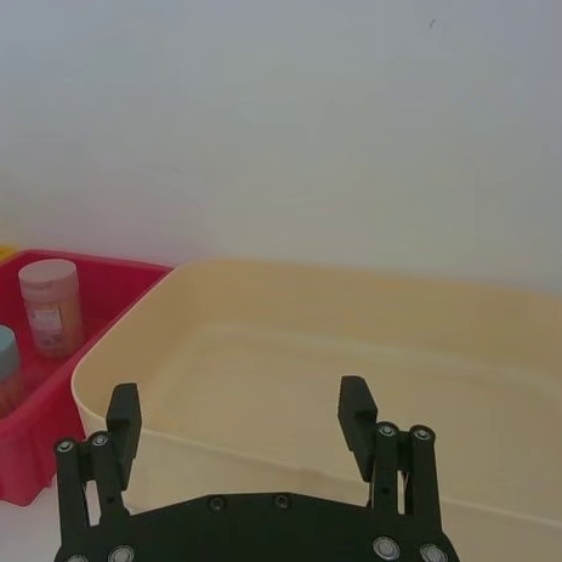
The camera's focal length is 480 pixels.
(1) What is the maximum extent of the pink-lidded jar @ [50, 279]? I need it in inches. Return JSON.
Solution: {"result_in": 3.5}
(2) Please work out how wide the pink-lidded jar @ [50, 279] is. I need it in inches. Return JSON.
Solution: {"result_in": 1.7}
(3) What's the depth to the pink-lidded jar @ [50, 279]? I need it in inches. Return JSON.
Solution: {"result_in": 15.9}
